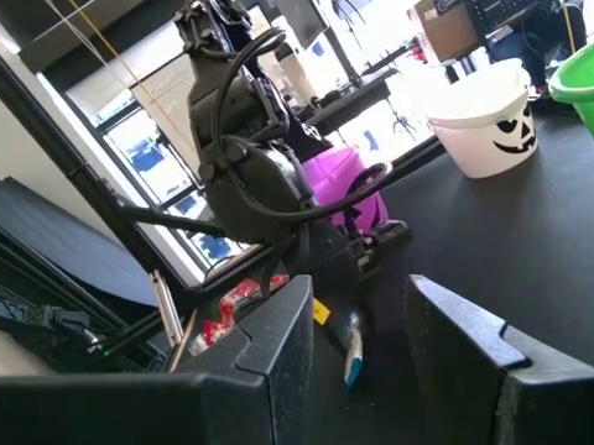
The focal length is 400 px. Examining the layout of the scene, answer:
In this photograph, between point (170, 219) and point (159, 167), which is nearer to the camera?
point (170, 219)

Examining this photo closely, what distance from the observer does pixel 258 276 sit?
0.76 metres

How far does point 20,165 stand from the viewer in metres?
3.29

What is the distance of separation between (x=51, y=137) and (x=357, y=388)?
66.8 cm

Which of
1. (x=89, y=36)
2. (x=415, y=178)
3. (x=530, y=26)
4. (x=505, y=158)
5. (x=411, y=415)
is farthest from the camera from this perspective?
(x=89, y=36)

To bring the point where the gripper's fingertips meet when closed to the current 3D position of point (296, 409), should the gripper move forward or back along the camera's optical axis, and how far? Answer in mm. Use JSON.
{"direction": "back", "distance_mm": 28}

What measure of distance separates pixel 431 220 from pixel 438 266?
0.12 meters

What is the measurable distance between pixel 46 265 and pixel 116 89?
1.70 m

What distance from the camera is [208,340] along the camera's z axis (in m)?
0.59

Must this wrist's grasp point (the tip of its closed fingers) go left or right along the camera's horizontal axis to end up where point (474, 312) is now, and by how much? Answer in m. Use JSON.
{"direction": "right", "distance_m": 0.018}

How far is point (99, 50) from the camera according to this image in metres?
3.45

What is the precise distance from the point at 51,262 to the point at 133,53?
1.90 meters

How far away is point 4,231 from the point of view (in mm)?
2565

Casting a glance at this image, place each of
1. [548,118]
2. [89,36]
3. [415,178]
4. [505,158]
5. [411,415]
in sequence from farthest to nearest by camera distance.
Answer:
[89,36] → [415,178] → [548,118] → [505,158] → [411,415]

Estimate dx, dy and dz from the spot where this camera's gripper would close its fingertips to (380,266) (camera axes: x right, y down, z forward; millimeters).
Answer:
(90, 38, 400)

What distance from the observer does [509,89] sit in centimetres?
50.6

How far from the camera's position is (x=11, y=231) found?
104.64 inches

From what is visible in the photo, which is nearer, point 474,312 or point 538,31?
point 474,312

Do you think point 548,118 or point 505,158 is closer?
point 505,158

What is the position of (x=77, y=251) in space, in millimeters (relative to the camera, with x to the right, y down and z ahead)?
(-1602, 214, 3033)

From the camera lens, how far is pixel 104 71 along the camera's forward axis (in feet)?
11.45

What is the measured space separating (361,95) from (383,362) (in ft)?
3.21

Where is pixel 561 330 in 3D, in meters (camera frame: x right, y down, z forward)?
(0.192, 0.079, 0.277)

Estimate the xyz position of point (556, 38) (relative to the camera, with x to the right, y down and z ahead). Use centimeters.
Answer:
(155.0, -109.9, 228.0)

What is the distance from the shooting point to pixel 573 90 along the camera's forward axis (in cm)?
26.5

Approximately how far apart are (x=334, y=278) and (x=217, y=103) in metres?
0.18

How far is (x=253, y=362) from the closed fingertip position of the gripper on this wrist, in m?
0.05
